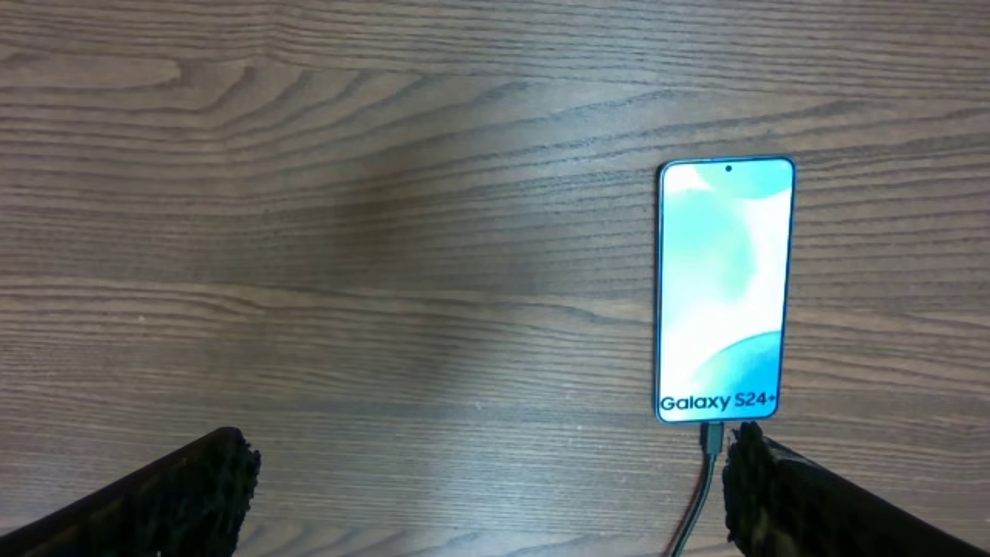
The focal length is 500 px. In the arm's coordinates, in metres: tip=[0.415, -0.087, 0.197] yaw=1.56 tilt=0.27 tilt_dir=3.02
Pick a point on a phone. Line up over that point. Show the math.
Phone: at (727, 195)
Where the gripper would land: (485, 271)
Gap right in the picture ≈ 0.134 m
Gap up in the picture ≈ 0.044 m
Picture right, in the arm's axes = (cos(yaw), sin(yaw)) = (cos(1.56), sin(1.56)) = (0.011, 1.000)
Picture up, in the arm's axes = (-sin(yaw), cos(yaw)) = (-1.000, 0.011)
Move = gap right × picture right + gap up × picture up = 0.134 × (0.011, 1.000) + 0.044 × (-1.000, 0.011) = (-0.043, 0.134) m
New position = tip + move = (0.415, -0.087) + (-0.043, 0.134) = (0.372, 0.047) m
Distance to move = √((-0.043)² + 0.134²) = 0.141 m
Lined up before the move (within 0.02 m)? 0.141 ≥ 0.02, so no
